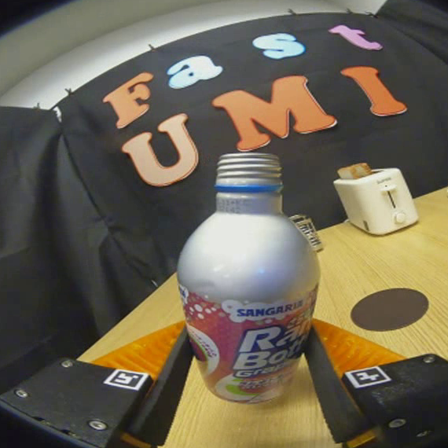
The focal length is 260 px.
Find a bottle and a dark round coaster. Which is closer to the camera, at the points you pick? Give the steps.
Bottle: at (249, 270), depth ≈ 9.3 cm
Dark round coaster: at (388, 310), depth ≈ 26.7 cm
Compare the depths: 9.3 < 26.7
Closer: bottle
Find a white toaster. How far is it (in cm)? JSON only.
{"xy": [375, 196], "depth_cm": 48.6}
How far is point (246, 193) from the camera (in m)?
0.10
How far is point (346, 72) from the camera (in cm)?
68.6
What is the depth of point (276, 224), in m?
0.10
